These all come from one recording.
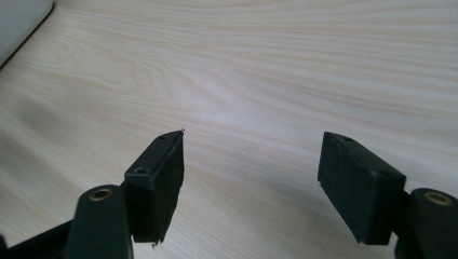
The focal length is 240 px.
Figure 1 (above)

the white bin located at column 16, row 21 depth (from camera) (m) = 0.31
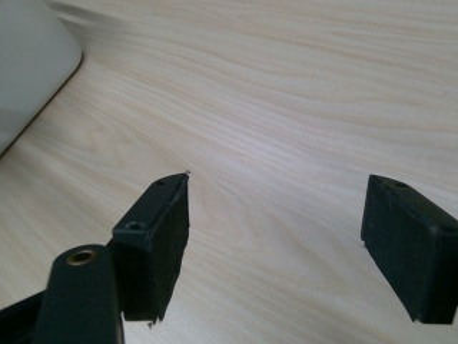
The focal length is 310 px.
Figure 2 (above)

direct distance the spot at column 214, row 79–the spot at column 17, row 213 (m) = 0.21
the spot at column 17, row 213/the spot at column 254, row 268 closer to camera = spot at column 254, row 268
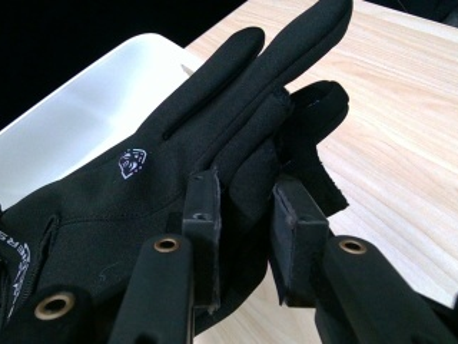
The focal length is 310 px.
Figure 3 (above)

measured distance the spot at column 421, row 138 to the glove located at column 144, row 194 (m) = 0.30
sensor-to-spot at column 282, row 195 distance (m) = 0.08
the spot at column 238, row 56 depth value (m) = 0.10
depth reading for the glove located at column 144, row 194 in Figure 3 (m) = 0.11
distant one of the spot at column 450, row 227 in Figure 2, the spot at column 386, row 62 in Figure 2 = spot at column 386, row 62 in Figure 2
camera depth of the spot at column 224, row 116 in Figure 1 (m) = 0.18
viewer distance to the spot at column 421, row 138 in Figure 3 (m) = 0.31
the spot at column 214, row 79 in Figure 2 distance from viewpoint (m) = 0.28
